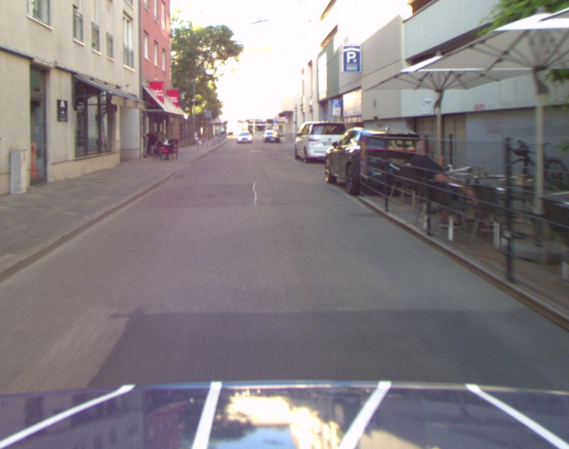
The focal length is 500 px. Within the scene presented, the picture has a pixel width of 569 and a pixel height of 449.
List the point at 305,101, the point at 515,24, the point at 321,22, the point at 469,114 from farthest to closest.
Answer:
1. the point at 305,101
2. the point at 321,22
3. the point at 469,114
4. the point at 515,24

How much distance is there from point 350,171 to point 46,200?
6838 mm

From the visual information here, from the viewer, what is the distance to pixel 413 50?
65.0 ft

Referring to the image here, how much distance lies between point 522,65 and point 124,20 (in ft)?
56.6

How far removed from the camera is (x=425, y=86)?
972 cm

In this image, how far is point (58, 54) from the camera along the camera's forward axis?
12.3 meters

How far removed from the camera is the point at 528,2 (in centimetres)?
868

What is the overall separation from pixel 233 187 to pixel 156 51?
1660 centimetres

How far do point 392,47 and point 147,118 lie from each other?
12.3 meters

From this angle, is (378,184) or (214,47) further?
(214,47)

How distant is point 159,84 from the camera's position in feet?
79.7

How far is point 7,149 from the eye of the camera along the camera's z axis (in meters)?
9.92

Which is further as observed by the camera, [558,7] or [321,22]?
[321,22]

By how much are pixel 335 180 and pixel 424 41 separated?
26.2 ft

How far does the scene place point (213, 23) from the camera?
1747 inches

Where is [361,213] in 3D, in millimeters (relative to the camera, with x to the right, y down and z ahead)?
(1404, -269, 10021)

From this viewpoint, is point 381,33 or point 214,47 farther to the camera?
point 214,47

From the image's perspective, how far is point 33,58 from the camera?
10.8m

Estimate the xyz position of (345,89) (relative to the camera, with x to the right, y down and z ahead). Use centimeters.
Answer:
(391, -910, 3329)

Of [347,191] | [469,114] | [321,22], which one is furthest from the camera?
[321,22]

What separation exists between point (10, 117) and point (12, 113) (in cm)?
15

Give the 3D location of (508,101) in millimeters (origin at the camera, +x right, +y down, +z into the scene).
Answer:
(5449, -3127, 12901)

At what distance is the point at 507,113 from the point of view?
13.3 meters
